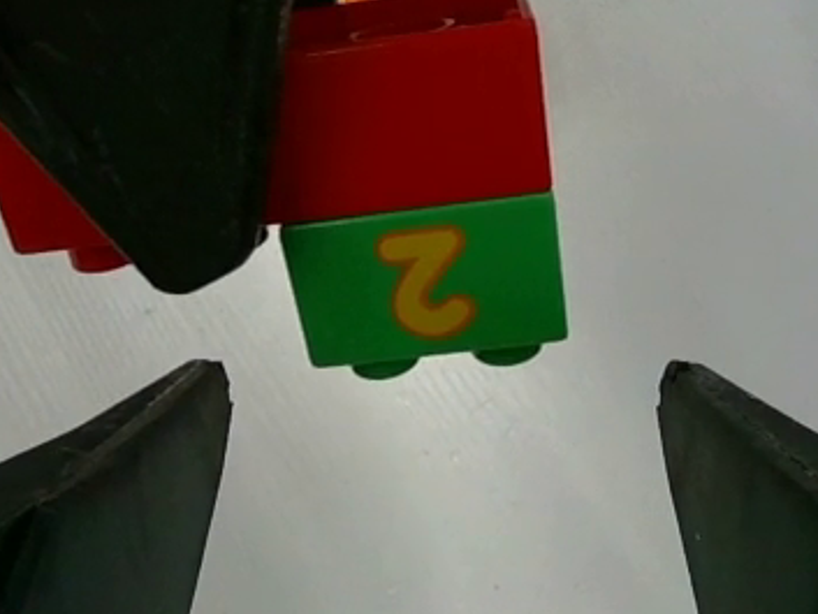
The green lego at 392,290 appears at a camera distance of 10.5 centimeters.
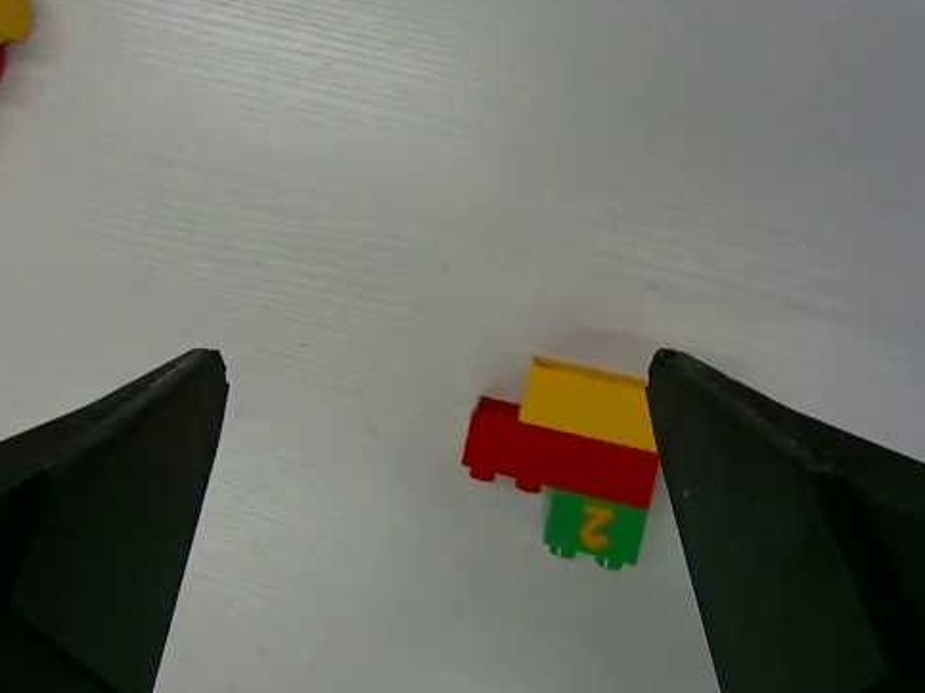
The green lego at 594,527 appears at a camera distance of 24.5 centimeters.
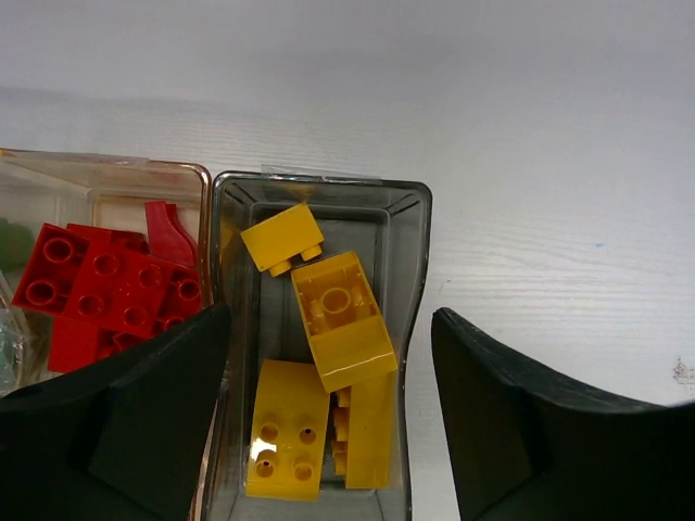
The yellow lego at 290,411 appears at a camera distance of 17.8 centimeters.
